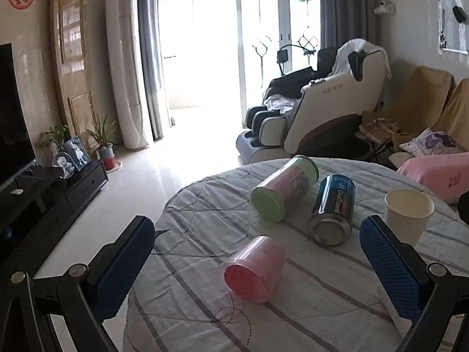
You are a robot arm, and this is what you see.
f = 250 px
> Estimate the camera's range to the striped cloth at 301,332.
About 20.7 cm
> How wide must the gripper open to fit around the pink-and-green canister at 284,189?
About 6.2 cm
> Work out whether the blue can at 332,209 or the pink-and-green canister at 284,189 is the more distant one.
The pink-and-green canister
> At what distance from the camera does the pink cup at 256,268 appear?
About 23.6 cm
